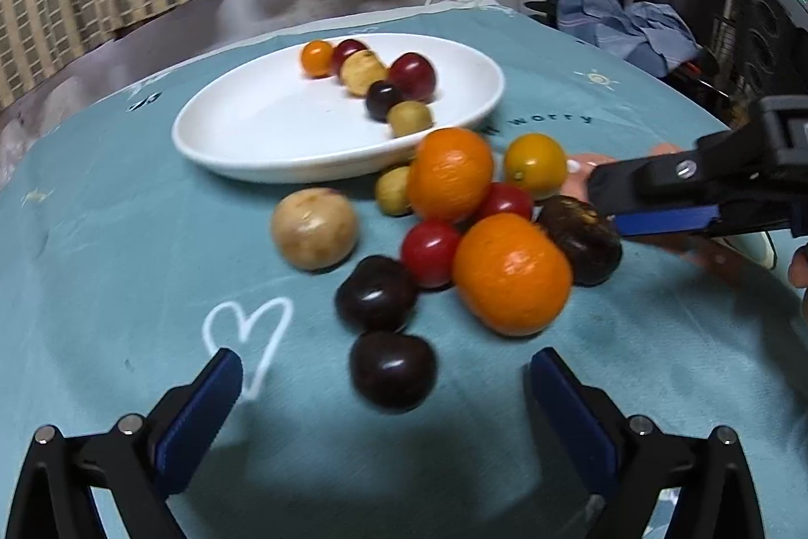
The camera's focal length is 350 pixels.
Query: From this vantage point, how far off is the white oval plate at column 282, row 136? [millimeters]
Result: approximately 240 mm
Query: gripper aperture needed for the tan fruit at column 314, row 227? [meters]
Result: approximately 0.039 m
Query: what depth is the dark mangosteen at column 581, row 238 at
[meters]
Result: approximately 0.133 m
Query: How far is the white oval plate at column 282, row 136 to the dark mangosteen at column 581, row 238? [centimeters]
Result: approximately 20.5 cm
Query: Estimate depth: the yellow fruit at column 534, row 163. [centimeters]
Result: approximately 16.6 cm
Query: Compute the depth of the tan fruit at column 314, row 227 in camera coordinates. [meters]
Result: approximately 0.146 m
